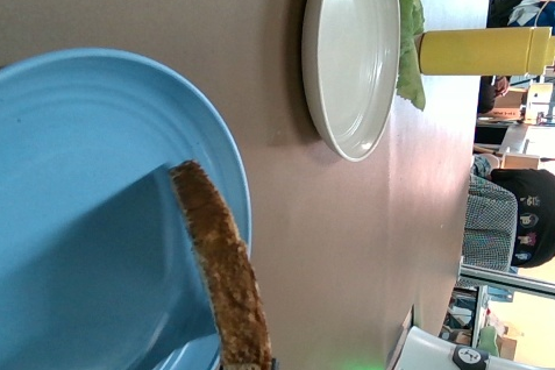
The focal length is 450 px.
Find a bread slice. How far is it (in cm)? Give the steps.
Pixel: (221, 253)
Endpoints: (203, 277), (250, 265)
Apparent size = √((250 - 203)² + (277 - 265)²) = 49 px
Actual size ≈ 1.5 cm
Distance = focal length × actual size / apparent size = 450 × 1.5 / 49 = 13.8 cm
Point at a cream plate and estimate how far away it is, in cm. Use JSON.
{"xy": [350, 26], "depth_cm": 42.6}
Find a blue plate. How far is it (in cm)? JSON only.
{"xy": [58, 319], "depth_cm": 19.9}
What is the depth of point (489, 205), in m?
2.051
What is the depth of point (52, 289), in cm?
19.5
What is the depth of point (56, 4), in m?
0.185
